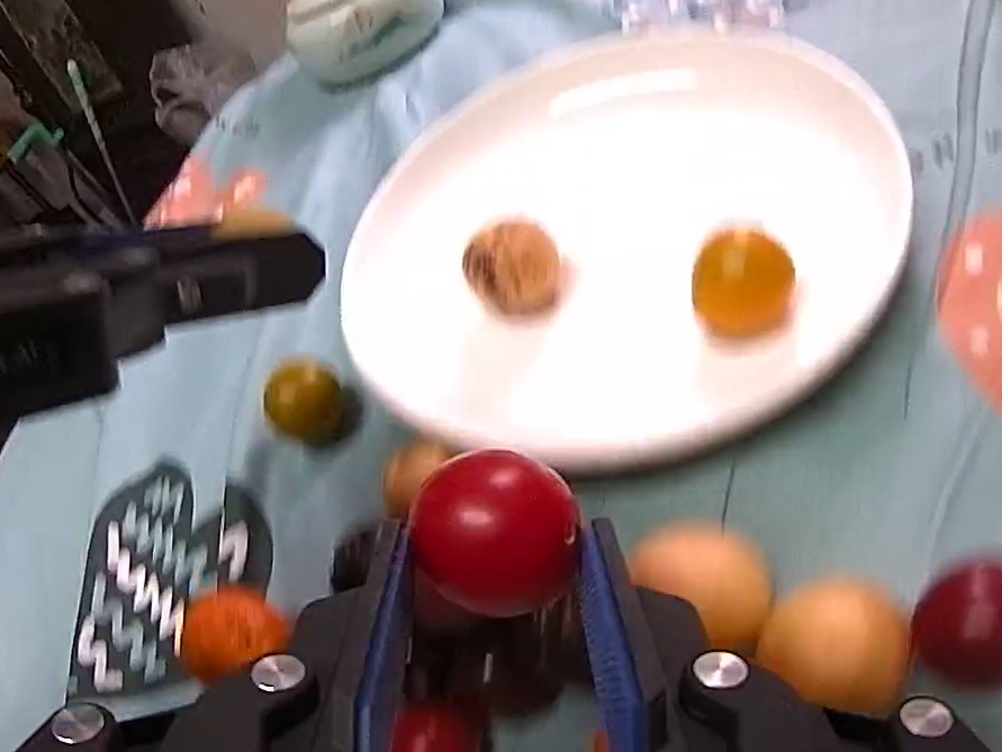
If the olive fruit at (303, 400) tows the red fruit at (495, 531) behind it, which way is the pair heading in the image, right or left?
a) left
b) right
a)
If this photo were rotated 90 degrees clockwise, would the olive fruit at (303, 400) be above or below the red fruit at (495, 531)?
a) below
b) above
b)
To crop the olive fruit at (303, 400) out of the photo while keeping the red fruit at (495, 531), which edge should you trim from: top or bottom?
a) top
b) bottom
a)
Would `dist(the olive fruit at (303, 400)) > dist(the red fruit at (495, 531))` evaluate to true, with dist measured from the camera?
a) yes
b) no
a)
